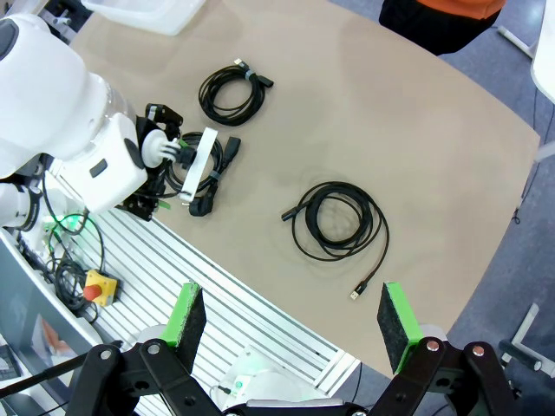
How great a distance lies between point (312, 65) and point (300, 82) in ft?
0.15

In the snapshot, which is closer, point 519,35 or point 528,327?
point 528,327

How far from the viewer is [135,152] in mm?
260

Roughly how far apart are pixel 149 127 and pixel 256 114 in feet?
1.02

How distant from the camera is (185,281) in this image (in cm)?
73.0

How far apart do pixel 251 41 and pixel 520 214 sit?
1.52 meters

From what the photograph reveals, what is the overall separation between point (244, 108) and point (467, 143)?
1.444 ft

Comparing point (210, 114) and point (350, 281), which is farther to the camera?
point (210, 114)

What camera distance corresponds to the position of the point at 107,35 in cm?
66.8

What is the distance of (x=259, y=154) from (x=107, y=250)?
51.7 centimetres

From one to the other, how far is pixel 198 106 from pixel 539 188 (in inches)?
67.18

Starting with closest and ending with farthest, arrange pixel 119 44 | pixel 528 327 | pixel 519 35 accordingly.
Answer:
pixel 119 44
pixel 528 327
pixel 519 35

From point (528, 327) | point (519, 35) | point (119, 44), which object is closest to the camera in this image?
point (119, 44)

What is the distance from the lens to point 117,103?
0.877 ft

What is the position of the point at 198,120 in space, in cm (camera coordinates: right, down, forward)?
(-16.3, -18.8, 60.2)

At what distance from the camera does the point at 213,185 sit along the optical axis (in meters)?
0.57

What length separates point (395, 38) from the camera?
1.836 ft

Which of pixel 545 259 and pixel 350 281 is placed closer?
pixel 350 281

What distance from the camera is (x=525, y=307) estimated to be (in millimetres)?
1250

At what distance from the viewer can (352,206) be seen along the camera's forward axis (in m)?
0.54

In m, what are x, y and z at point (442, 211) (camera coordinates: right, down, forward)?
(0.298, -0.004, 0.524)

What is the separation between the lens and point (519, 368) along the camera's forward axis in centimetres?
120.0

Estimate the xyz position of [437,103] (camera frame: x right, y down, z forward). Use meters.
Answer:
(0.310, -0.215, 0.539)
